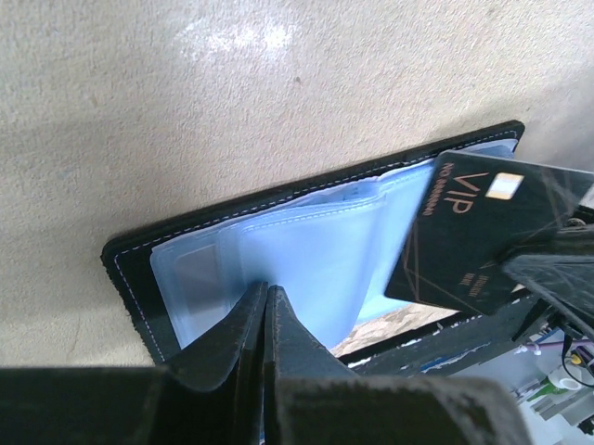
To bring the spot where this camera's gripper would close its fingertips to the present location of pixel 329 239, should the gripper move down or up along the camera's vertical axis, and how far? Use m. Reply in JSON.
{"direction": "up", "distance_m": 0.019}

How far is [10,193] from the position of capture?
3.49 inches

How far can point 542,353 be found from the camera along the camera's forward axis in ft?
1.700

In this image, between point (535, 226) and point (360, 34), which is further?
point (535, 226)

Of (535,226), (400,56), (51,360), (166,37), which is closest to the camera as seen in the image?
(166,37)

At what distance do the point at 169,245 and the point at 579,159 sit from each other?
208mm

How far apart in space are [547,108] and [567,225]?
51 millimetres

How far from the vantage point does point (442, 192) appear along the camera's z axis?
0.152 meters

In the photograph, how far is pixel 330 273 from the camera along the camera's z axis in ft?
0.514

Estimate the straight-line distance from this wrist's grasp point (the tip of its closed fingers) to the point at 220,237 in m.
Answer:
0.035

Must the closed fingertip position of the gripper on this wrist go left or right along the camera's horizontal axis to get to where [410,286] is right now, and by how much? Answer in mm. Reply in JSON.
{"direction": "right", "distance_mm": 65}

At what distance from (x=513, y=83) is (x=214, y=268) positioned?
0.122m

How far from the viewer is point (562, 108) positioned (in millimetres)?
166

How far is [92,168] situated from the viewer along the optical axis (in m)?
0.093

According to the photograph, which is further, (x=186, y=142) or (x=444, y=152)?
(x=444, y=152)

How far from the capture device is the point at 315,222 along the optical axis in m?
0.135

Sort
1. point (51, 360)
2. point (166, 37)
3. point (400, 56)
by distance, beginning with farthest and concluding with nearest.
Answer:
point (51, 360), point (400, 56), point (166, 37)

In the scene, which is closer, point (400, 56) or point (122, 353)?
point (400, 56)

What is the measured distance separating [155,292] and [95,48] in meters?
0.075

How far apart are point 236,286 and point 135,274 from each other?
0.117ft

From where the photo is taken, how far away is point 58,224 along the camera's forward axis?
0.100 meters

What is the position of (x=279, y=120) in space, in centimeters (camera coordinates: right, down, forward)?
(-0.5, -2.8, 10.8)

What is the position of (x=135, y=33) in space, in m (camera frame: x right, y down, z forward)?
(-0.032, -0.038, 0.078)

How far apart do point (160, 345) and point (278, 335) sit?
0.074 meters

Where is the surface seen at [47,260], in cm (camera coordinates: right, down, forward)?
(-6.8, 1.0, 10.6)

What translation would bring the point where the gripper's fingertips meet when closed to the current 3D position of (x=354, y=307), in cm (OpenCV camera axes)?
(3.7, 1.3, 3.2)

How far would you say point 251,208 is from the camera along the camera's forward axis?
0.400 feet
